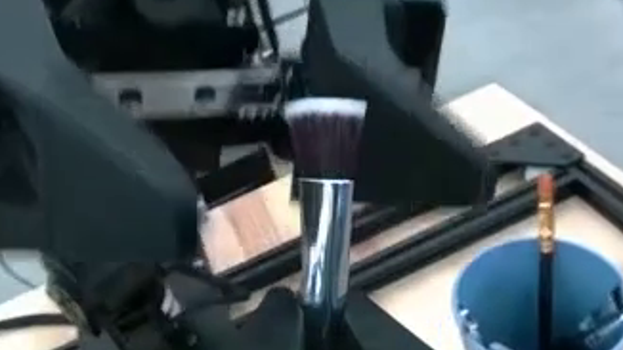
In the real scene, the paintbrush seen at column 320, row 228 and the blue cup seen at column 545, row 341 are separated by 30.0 centimetres, point to point.
In the real scene, the spot at pixel column 597, row 48 and the spot at pixel column 455, row 167 are separated by 234.5 centimetres, point to point.
The distance from the camera to the paintbrush seen at column 320, row 228 is 9.6 centimetres.
